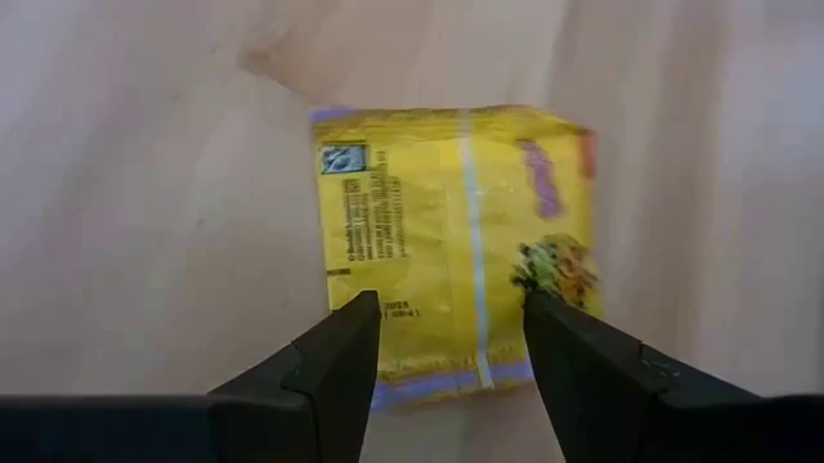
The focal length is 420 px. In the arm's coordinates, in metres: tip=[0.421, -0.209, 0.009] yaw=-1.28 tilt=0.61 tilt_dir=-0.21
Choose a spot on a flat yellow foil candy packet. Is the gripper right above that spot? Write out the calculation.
Flat yellow foil candy packet: pixel (457, 245)
Spot straight below the gripper: (453, 308)
Offset right in the picture ≈ 0.001 m
Offset up in the picture ≈ 0.016 m
Picture right, in the arm's axes = (cos(yaw), sin(yaw)) = (cos(-1.28), sin(-1.28)) = (0.287, -0.958)
Picture up, in the arm's axes = (-sin(yaw), cos(yaw)) = (0.958, 0.287)
Move = offset right · picture right + offset up · picture up = 0.001 · (0.287, -0.958) + 0.016 · (0.958, 0.287) = (0.016, 0.004) m
Goal = tip + move = (0.421, -0.209) + (0.016, 0.004) = (0.437, -0.205) m
Length of the move = √(0.016² + 0.004²) = 0.016 m
Lined up (within 0.02 m)? 0.016 < 0.02, so yes
